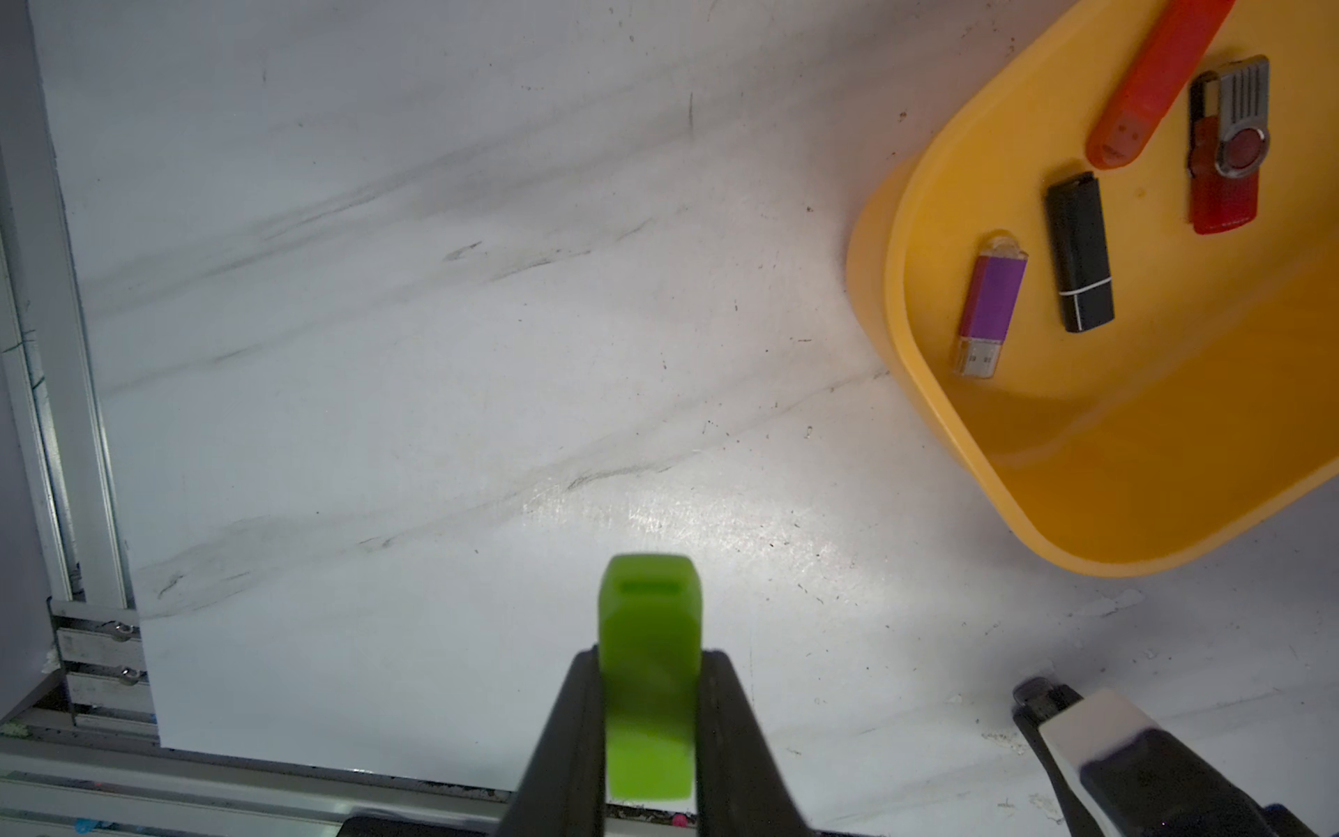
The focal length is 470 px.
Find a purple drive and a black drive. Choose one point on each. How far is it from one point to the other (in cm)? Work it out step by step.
Purple drive: at (992, 303), depth ≈ 19.0 cm
Black drive: at (1080, 254), depth ≈ 18.5 cm
Gap in the image plane ≈ 3.6 cm
Depth gap = 19.0 − 18.5 = 0.5 cm
Total distance = √(gap in the image plane² + depth gap²) = √(3.6² + 0.5²) = 3.6 cm
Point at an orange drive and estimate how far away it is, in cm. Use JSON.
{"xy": [1152, 79], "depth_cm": 17.0}
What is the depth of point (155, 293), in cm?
20.3
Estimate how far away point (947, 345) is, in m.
0.202
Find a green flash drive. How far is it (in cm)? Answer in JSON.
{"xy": [647, 609], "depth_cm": 8.1}
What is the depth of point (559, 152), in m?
0.187
